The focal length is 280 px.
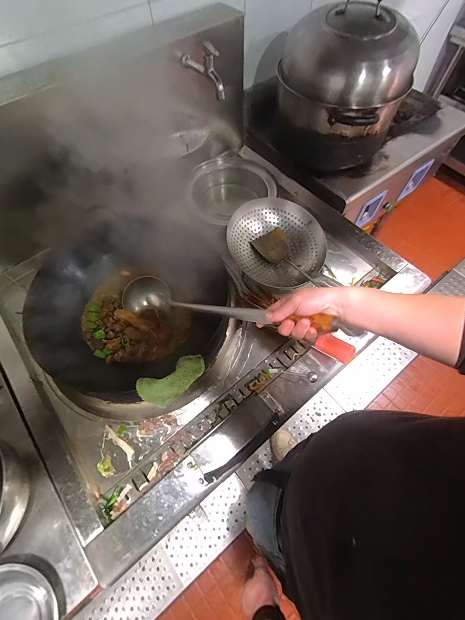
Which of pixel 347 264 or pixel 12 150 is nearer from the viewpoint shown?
pixel 12 150

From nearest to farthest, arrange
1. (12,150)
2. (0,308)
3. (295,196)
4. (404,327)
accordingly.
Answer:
(404,327), (12,150), (0,308), (295,196)

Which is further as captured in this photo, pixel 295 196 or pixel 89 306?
pixel 295 196

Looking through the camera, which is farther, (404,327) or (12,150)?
(12,150)

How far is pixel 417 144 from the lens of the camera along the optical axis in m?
1.12

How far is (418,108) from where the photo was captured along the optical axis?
1212mm

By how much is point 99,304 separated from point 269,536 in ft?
2.11

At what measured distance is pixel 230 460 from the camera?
558 millimetres

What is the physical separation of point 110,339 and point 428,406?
158.1 centimetres

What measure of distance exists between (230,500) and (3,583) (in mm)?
929

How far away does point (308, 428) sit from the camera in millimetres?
1372

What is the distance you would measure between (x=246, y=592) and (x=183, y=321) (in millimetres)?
527

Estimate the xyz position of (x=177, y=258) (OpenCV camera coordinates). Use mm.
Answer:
(-127, -120, 647)

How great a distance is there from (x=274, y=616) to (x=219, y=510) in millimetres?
877

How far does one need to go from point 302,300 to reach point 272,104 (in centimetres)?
92.7

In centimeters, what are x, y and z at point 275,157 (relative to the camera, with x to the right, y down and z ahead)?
(17.7, -62.7, 115.8)

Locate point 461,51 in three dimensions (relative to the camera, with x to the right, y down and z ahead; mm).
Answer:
(1470, -1658, 1804)

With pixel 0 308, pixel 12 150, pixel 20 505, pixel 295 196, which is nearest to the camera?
pixel 20 505

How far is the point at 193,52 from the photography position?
0.74m

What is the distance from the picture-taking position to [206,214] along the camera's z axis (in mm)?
883

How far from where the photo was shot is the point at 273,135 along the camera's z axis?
110.7 cm

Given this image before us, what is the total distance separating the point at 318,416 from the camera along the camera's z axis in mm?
1403

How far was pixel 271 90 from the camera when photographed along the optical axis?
0.98 meters
